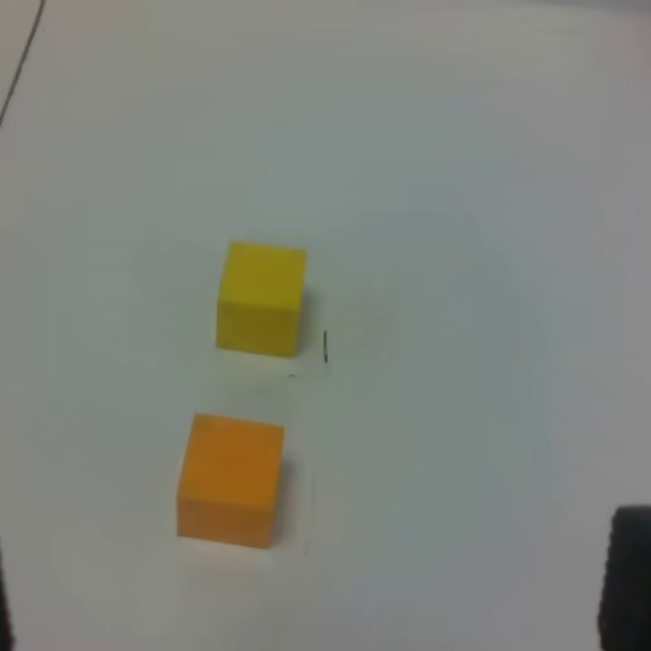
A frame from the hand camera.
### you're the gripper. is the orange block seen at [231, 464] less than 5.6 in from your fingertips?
No

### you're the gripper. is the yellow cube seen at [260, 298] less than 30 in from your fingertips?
Yes

